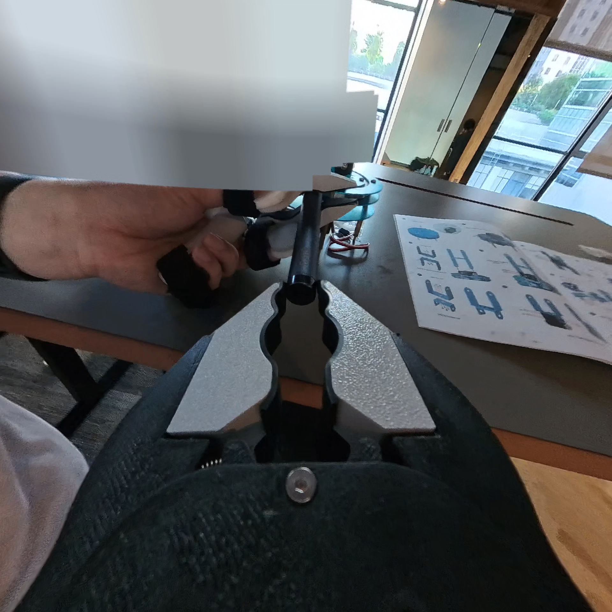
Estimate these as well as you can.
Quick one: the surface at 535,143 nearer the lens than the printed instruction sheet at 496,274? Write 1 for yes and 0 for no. 0
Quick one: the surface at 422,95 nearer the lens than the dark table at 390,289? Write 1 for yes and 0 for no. 0
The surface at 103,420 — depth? 1.075m
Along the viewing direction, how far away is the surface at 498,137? 2.950m
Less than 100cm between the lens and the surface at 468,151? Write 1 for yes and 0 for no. 0
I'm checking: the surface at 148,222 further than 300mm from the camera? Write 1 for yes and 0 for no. 0
